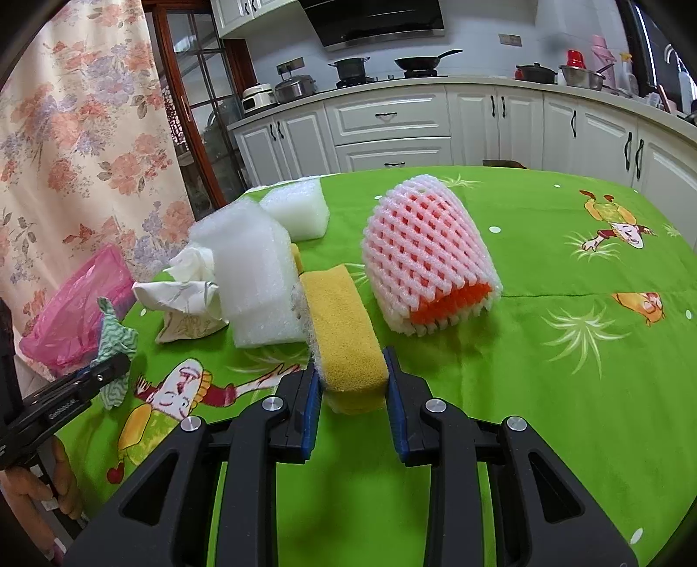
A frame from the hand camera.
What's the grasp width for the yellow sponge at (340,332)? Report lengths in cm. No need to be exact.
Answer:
About 2 centimeters.
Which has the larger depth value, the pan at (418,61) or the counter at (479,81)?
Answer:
The pan.
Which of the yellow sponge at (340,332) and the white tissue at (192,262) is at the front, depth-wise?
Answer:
The yellow sponge.
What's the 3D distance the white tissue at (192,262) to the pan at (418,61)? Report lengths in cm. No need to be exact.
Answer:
About 177 centimeters.
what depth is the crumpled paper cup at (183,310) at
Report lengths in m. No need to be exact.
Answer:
About 0.19 meters.
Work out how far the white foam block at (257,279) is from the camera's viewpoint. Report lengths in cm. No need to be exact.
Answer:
About 16 centimeters.
